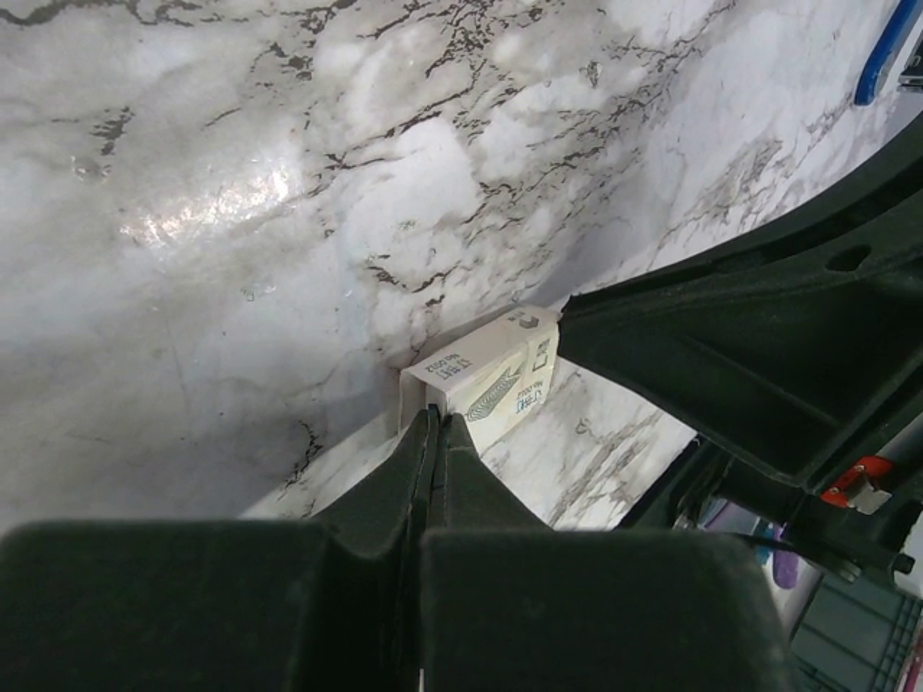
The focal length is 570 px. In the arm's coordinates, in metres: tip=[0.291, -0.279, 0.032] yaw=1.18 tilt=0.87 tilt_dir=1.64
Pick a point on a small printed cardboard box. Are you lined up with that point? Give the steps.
Small printed cardboard box: pixel (492, 375)
Where the gripper would land, going straight down: (398, 399)
Error right in the image ≈ 0.017 m
Error up in the image ≈ 0.008 m
Image right, in the arm's axes = (cos(yaw), sin(yaw)) = (cos(1.18), sin(1.18)) = (0.381, 0.925)
Image up, in the arm's axes = (-sin(yaw), cos(yaw)) = (-0.925, 0.381)
Move = error right × image right + error up × image up = 0.017 × (0.381, 0.925) + 0.008 × (-0.925, 0.381) = (-0.001, 0.019) m
Target = tip + move = (0.291, -0.279) + (-0.001, 0.019) = (0.290, -0.260) m
Distance to move = √((-0.001)² + 0.019²) = 0.019 m
Lined up (within 0.02 m)? 0.019 < 0.02, so yes
